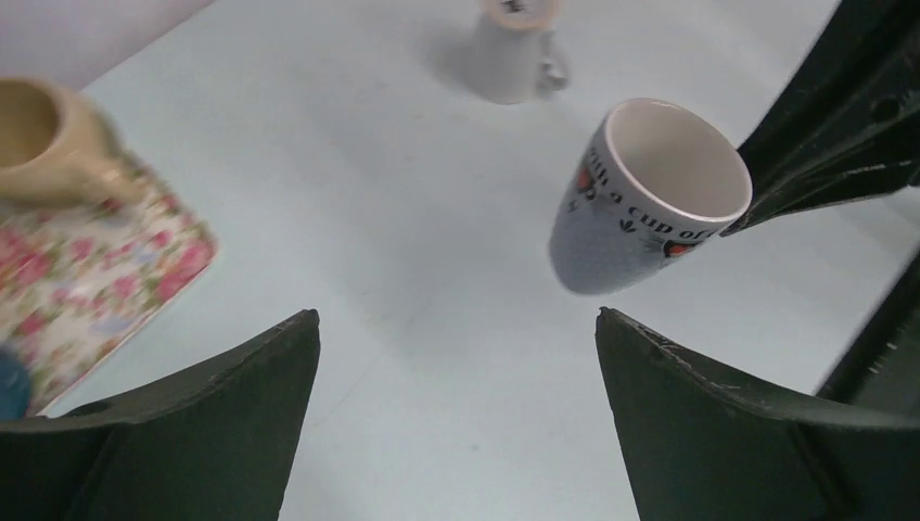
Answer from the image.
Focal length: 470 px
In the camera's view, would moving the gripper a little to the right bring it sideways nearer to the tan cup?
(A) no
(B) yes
(A)

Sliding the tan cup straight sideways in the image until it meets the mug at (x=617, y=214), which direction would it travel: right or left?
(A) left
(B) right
(B)

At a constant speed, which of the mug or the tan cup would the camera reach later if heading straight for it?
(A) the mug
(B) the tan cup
(B)

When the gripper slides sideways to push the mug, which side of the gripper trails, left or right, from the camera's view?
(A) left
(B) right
(A)

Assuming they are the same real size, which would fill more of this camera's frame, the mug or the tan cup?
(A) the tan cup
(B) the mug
(B)

